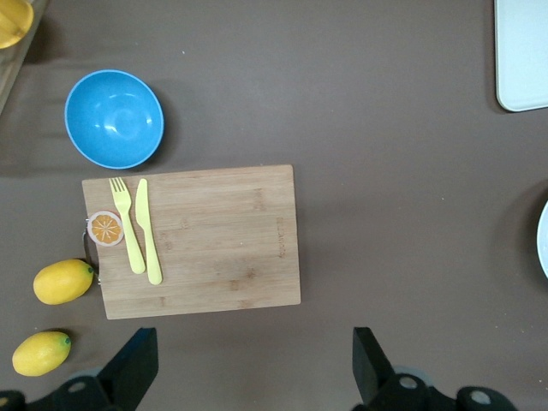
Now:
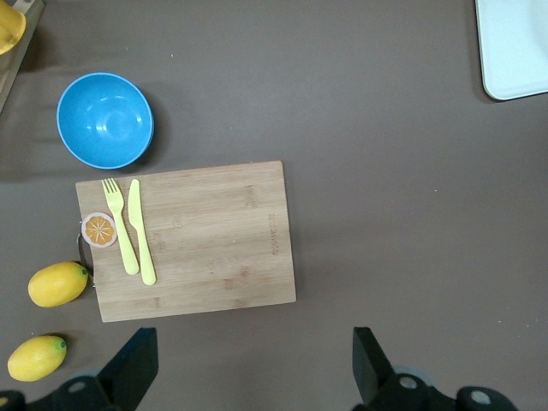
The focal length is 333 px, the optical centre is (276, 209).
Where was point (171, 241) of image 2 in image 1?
[178, 241]
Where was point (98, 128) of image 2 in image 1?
[107, 126]
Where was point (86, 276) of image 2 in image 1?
[91, 274]
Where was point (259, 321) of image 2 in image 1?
[264, 321]
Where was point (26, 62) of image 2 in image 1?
[32, 54]
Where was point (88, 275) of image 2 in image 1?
[94, 273]
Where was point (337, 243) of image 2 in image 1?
[344, 248]
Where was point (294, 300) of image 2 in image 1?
[298, 302]
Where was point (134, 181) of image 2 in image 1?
[142, 181]
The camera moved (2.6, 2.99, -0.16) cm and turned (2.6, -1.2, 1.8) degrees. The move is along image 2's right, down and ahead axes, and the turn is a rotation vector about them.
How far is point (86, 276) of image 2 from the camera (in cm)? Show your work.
Same point in image 1: (91, 274)
Lens distortion: small
With the camera's turn undone = (91, 274) rotated by (-2.6, 1.2, -1.8) degrees = (101, 295)
Parallax in y = 295 - 276 = 19 px
Pixels from centre = 295 - 209 = 86 px
Depth = (focal length * move down - pixels from centre * move ahead) / parallax = (333 * 2.99 - 86 * (-0.16)) / 19 = (995.67 - (-13.76)) / 19 = 1009.43 / 19 = 53.1 cm
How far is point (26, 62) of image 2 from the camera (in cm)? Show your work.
Same point in image 1: (32, 54)
Lens distortion: small
With the camera's turn undone = (32, 54) rotated by (-2.6, 1.2, -1.8) degrees = (43, 81)
Parallax in y = 81 - 62 = 19 px
Pixels from centre = 81 - 209 = -128 px
Depth = (focal length * move down - pixels from centre * move ahead) / parallax = (333 * 2.99 - (-128) * (-0.16)) / 19 = (995.67 - 20.48) / 19 = 975.19 / 19 = 51.3 cm
